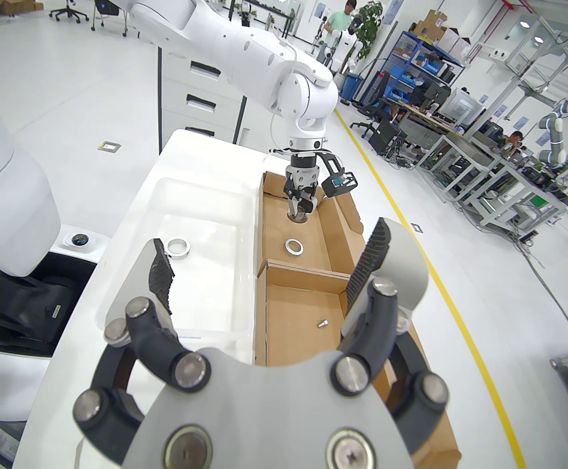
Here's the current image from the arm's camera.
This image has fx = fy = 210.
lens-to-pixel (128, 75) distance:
2.574 m
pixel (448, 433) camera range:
0.401 m
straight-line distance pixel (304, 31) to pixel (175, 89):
6.475 m
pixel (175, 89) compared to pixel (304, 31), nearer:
pixel (175, 89)
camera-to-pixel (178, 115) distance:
0.995 m
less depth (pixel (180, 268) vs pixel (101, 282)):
pixel (101, 282)
